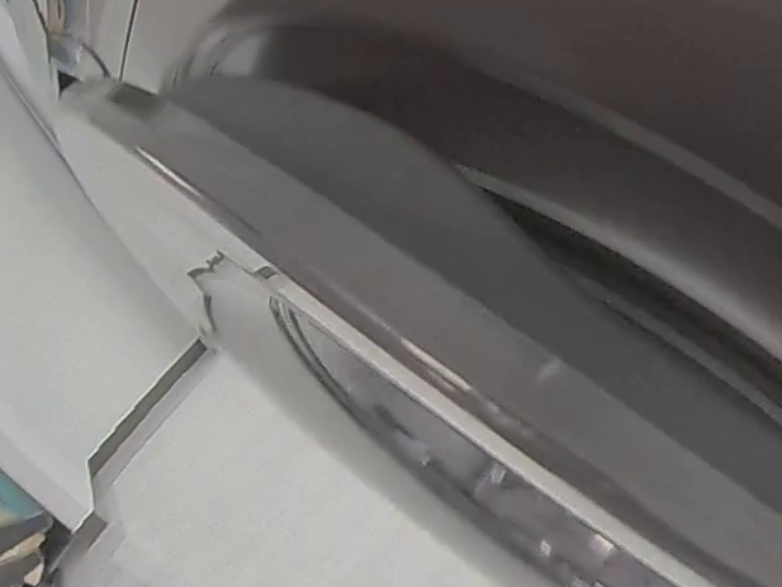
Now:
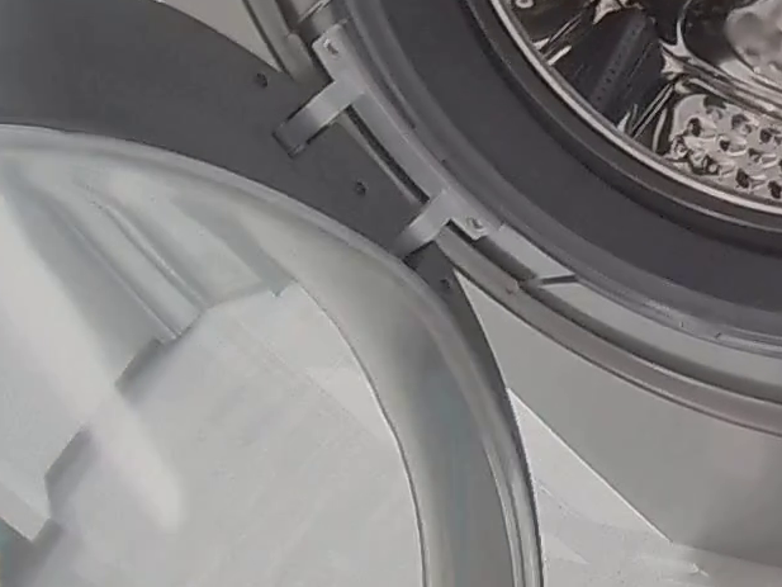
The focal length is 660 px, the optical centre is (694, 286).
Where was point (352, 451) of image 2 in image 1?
[379, 501]
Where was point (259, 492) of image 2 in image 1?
[293, 522]
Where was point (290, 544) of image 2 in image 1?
[320, 581]
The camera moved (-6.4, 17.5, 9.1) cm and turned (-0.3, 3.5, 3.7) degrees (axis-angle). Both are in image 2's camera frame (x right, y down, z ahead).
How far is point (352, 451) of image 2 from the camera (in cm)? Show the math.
Match in image 1: (379, 501)
Lens distortion: too large to triangulate
Depth ≈ 111.3 cm
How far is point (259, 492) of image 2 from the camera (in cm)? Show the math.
Match in image 1: (293, 522)
Lens distortion: too large to triangulate
Depth ≈ 120.4 cm
